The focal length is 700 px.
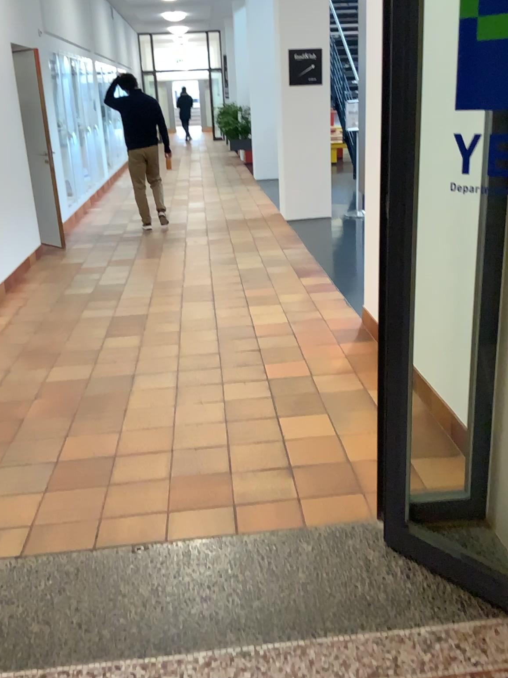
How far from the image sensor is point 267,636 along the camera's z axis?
2.05 meters

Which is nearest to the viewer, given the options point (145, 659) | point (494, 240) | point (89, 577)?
point (145, 659)

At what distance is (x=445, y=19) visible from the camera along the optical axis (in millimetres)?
2808

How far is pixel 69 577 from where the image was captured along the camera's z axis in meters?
2.35

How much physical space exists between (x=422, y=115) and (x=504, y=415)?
140 cm

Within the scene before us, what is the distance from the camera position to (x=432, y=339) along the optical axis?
11.0ft

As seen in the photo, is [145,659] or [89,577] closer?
[145,659]

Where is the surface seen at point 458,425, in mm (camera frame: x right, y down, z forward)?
(938, 396, 3204)

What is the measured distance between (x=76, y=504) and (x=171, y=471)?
0.41 m

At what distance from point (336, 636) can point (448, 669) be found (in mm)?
318

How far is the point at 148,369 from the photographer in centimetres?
414

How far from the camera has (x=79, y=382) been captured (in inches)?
158

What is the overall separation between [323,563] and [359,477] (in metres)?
0.57

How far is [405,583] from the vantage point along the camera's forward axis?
223cm

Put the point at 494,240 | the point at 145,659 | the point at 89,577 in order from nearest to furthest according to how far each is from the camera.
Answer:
the point at 145,659 → the point at 494,240 → the point at 89,577

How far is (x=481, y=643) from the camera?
198cm

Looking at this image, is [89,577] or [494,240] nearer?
[494,240]

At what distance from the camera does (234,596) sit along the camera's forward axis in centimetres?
222

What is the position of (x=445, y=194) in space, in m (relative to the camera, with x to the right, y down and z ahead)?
(0.86, -0.65, 3.13)

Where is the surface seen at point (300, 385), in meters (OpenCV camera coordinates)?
(0.25, 0.25, 3.80)

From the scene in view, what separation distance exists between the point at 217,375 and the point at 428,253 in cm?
139

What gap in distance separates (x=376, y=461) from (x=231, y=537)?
0.59m
